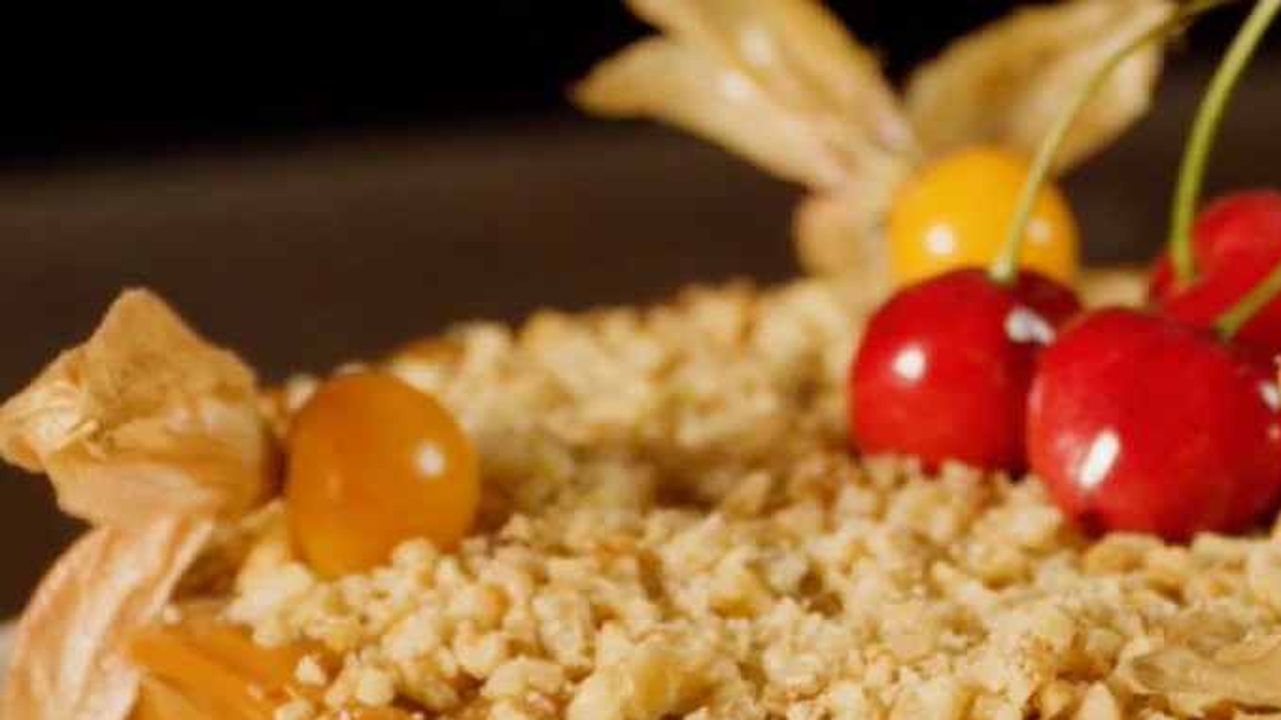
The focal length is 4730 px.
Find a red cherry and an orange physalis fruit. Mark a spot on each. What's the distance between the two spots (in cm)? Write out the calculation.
Red cherry: pixel (1157, 426), depth ≈ 44.9 cm
Orange physalis fruit: pixel (376, 473), depth ≈ 44.9 cm
Difference across the image ≈ 7.4 cm
Depth difference = 44.9 - 44.9 = 0.0 cm
Straight-line distance = √(difference across the image² + depth difference²) = √(7.4² + 0.0²) = 7.4 cm
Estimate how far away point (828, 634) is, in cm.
42.8
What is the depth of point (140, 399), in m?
0.441
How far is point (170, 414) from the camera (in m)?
0.445
